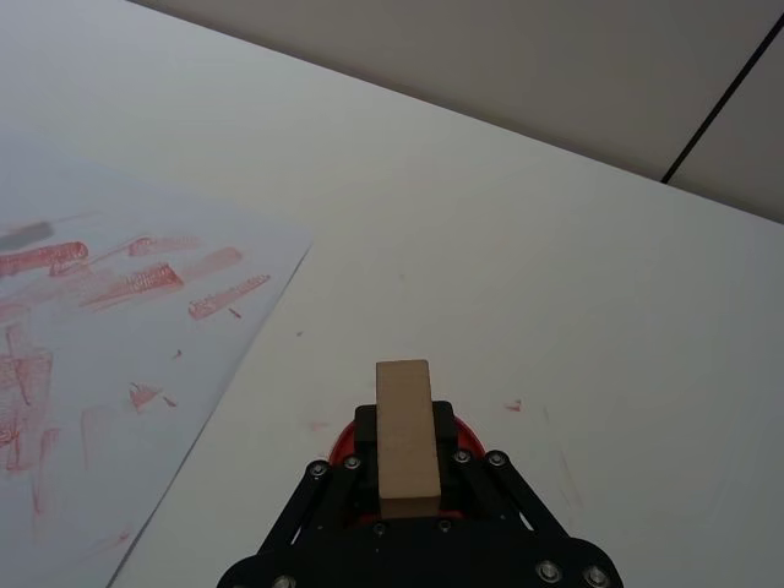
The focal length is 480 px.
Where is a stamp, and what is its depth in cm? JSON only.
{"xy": [406, 439], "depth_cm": 14.7}
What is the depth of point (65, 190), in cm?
26.0
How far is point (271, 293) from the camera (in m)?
0.236
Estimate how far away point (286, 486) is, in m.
0.181
